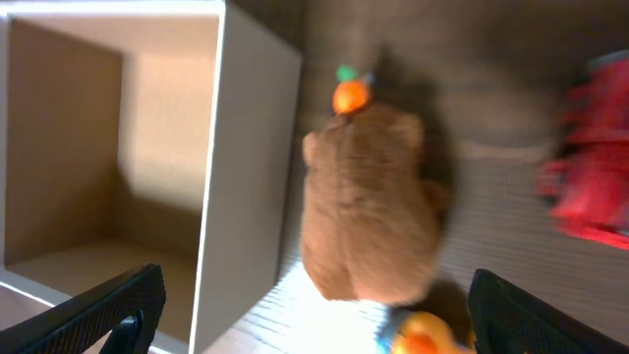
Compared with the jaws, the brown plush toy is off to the right.
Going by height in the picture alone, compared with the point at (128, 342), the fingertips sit higher.
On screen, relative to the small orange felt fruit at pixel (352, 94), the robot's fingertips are lower.
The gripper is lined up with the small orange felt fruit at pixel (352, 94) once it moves 0.9 inches right and 1.5 inches up.
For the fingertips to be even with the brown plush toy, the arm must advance 2.5 inches.
